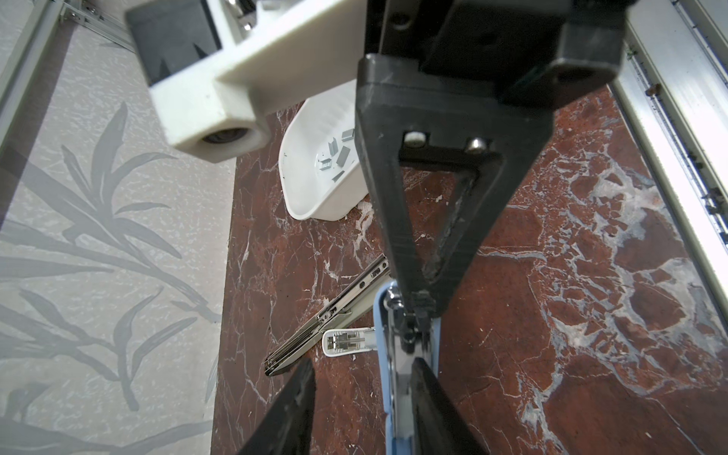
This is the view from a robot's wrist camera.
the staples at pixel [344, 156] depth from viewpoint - 38 cm
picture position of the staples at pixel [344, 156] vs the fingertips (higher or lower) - higher
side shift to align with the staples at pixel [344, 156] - 2 cm left
